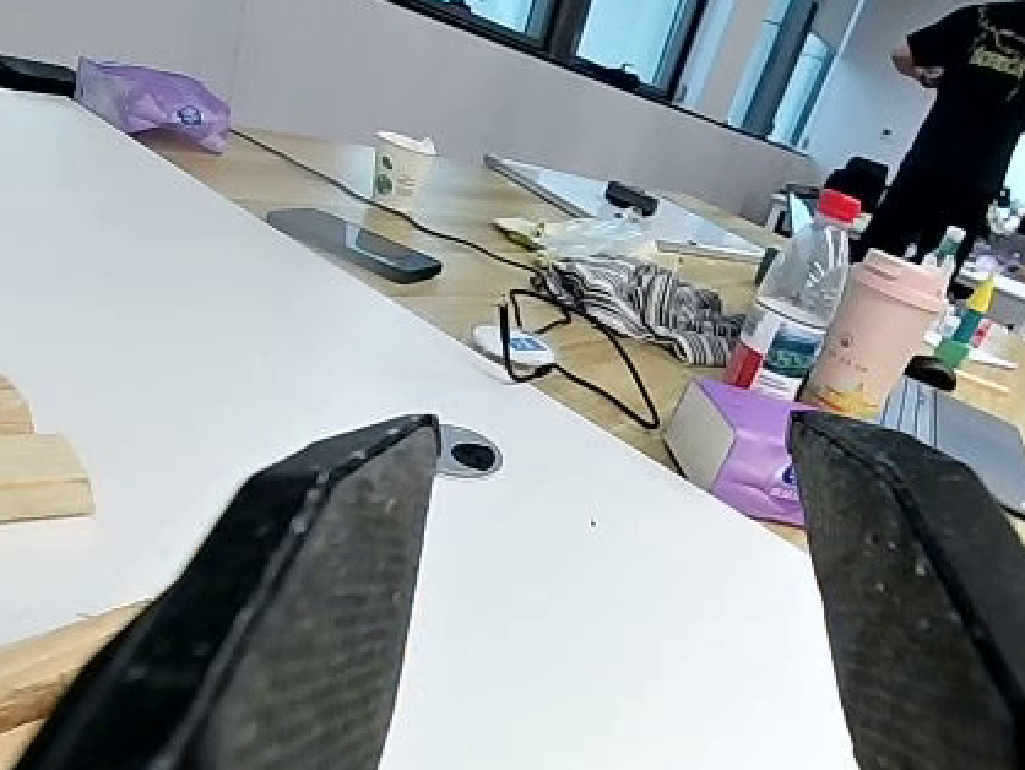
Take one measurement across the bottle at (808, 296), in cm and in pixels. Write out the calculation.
Real size ≈ 6.2 cm
Opposite edges: (762, 278), (835, 307)
Size in the image = √((835 − 762)² + (307 − 278)²) = 79 px
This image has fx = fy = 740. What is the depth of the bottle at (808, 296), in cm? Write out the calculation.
Depth = focal length × real size ÷ size in the image = 740 × 6.2 ÷ 79 = 58.1 cm
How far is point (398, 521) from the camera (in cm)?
8.8
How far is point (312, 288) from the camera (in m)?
0.594
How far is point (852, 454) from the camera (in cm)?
8.1
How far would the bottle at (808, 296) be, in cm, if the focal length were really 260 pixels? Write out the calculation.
Depth = focal length × real size ÷ size in the image = 260 × 6.2 ÷ 79 = 20.4 cm
